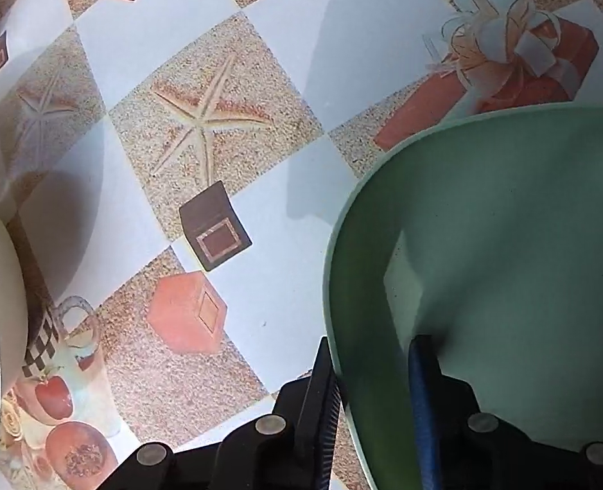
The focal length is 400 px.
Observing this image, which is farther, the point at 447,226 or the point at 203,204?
the point at 203,204

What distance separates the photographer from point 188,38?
0.442 feet

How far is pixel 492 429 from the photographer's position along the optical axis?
68mm

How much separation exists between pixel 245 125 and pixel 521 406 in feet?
0.448

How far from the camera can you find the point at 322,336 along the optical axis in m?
0.129

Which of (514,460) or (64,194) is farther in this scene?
(64,194)

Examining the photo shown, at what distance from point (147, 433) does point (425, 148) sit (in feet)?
0.486

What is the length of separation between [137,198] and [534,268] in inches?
5.55

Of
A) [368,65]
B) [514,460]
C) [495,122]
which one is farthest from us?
[368,65]

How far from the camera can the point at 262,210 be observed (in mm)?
131

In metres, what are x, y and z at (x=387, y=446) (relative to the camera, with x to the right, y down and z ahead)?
(0.026, 0.065, 0.114)

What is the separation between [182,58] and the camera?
0.443 ft

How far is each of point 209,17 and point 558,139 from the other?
0.133m

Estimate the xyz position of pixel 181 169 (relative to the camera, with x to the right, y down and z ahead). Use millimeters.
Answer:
(-43, -27, 135)

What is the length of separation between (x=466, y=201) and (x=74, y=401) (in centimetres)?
17.6

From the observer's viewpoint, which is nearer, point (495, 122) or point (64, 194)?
point (495, 122)

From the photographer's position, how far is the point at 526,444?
0.202 ft

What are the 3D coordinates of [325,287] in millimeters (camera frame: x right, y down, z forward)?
(7, 12, 109)

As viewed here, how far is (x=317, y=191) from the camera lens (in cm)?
12.8

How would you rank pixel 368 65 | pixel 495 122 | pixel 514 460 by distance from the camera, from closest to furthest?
1. pixel 514 460
2. pixel 495 122
3. pixel 368 65

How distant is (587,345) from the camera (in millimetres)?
109

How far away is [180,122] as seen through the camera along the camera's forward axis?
0.135 meters

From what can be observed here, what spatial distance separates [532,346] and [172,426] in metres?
0.137
